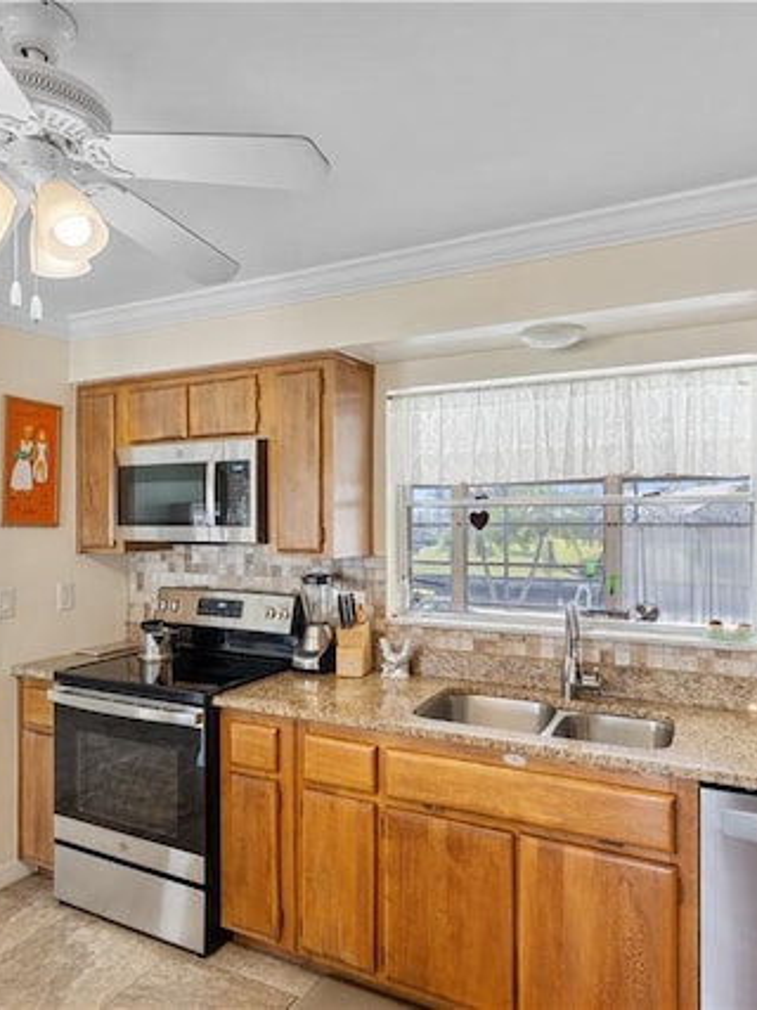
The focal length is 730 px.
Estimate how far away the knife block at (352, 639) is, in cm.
283.0
